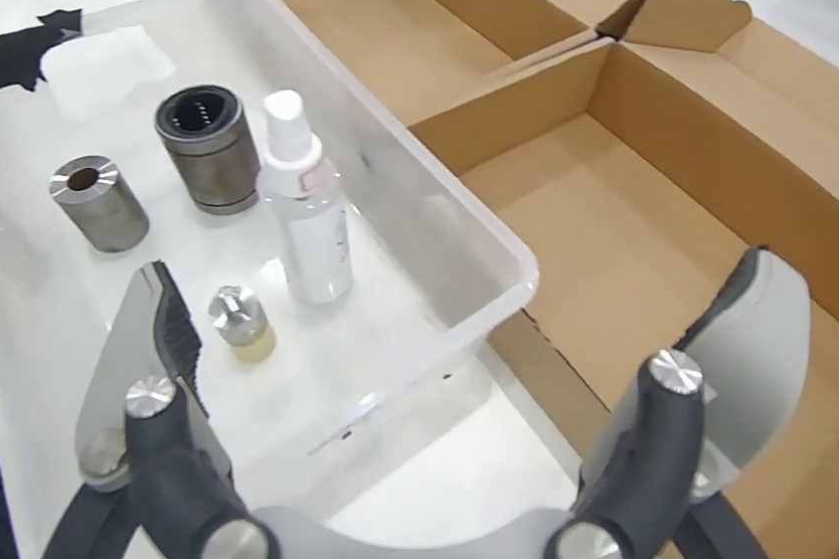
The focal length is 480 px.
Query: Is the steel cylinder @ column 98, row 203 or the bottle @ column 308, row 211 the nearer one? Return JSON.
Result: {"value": "bottle"}
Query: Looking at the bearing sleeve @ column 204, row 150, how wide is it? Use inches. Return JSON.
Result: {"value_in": 2}
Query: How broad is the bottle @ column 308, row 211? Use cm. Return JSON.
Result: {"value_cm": 3}
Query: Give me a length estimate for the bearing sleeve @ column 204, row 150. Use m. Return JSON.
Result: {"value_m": 0.08}
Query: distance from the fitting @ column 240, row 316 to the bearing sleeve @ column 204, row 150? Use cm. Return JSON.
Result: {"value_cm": 10}
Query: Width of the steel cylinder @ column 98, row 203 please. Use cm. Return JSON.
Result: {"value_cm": 4}
